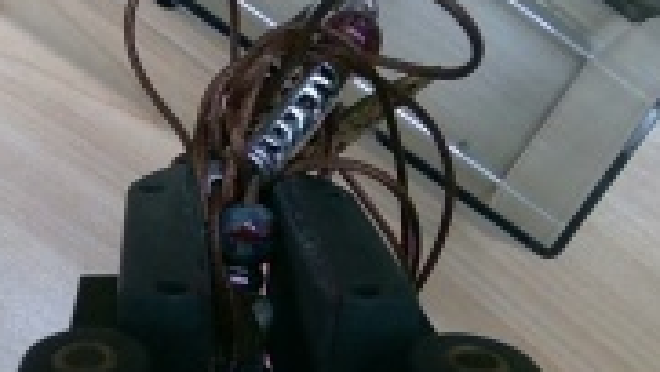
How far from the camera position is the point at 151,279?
0.078 metres

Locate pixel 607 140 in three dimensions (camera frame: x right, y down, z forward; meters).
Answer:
(0.067, -0.011, 0.214)

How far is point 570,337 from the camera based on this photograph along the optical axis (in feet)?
0.707

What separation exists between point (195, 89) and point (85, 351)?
131mm

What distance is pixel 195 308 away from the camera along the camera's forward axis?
7.6 centimetres

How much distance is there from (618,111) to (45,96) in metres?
0.142

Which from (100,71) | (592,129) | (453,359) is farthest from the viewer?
(592,129)

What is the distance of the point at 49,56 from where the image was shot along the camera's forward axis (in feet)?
0.621

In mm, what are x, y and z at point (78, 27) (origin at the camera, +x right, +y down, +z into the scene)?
(-62, -40, 190)

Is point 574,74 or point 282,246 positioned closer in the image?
point 282,246

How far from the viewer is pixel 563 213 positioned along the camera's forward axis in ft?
0.699

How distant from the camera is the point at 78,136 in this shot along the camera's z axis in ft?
0.629

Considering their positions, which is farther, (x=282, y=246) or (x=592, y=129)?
(x=592, y=129)

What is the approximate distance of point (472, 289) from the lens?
0.691ft

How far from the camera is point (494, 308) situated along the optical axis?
21.2 cm

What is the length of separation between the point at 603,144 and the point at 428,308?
5.9 centimetres

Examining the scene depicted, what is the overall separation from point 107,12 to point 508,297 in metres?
0.124
